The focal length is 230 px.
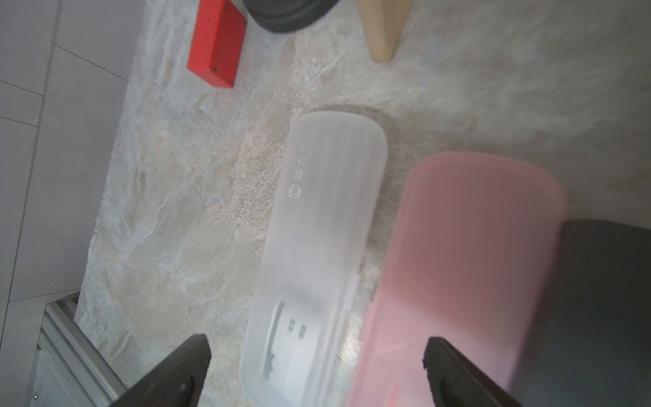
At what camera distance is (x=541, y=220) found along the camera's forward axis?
0.125 metres

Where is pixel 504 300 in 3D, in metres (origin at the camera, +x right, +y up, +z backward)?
(0.108, -0.046, -0.131)

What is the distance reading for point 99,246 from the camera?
0.315 metres

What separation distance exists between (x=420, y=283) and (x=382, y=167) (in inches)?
3.00

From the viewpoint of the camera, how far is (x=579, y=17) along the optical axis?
0.119m

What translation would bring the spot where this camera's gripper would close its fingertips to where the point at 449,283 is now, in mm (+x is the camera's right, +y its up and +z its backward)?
(83, 11, -47)

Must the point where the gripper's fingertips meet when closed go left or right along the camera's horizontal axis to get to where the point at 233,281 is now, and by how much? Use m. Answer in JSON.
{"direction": "left", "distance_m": 0.079}

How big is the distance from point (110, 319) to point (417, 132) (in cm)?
41.3

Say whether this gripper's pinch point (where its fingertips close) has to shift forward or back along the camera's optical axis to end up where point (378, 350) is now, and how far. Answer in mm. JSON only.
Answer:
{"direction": "forward", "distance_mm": 65}

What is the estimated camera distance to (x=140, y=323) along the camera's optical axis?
276mm

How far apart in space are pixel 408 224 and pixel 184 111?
0.819ft

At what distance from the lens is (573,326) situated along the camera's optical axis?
0.115 meters

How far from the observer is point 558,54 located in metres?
0.122

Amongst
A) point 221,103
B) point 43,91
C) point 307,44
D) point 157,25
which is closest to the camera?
point 307,44

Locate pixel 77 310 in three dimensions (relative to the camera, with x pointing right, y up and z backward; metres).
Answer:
(-0.358, -0.133, -0.341)

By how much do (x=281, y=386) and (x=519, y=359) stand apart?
0.168 meters

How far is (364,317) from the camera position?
0.539 ft

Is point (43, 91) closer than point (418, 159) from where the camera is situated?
No

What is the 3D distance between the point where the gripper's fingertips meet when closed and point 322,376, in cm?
10.6

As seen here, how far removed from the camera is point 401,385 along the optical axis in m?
0.154

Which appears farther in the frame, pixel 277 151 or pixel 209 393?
pixel 209 393

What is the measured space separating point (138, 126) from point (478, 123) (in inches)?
13.77

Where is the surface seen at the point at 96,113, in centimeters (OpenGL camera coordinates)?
(-33.0, 14.2, -34.3)

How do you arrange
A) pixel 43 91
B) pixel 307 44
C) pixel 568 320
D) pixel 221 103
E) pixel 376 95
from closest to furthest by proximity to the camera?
pixel 568 320
pixel 376 95
pixel 307 44
pixel 221 103
pixel 43 91

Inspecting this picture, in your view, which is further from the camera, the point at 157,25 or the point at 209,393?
the point at 157,25

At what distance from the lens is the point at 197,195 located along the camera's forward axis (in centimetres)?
23.7

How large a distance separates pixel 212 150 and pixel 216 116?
0.032 meters
